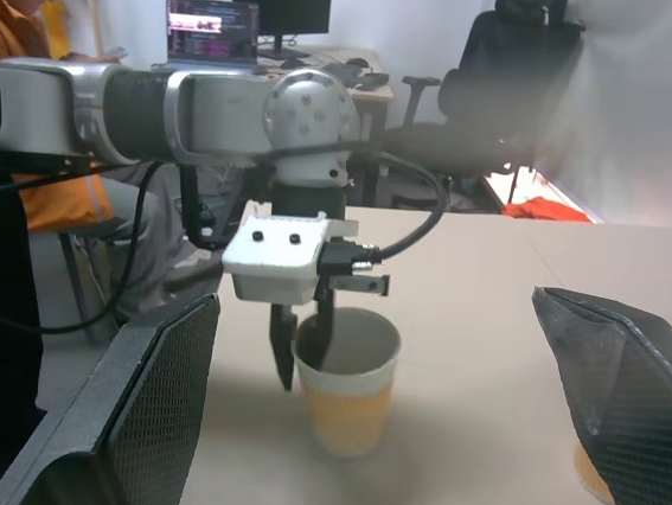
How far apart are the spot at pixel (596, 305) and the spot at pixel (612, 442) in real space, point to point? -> 2.3 centimetres
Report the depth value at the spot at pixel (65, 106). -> 28.9 centimetres
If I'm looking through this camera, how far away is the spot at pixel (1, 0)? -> 87.2 centimetres
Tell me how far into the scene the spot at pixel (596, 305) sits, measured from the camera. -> 8.2 centimetres
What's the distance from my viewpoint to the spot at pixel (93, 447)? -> 5.6 centimetres
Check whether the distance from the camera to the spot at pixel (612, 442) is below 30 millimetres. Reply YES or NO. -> NO
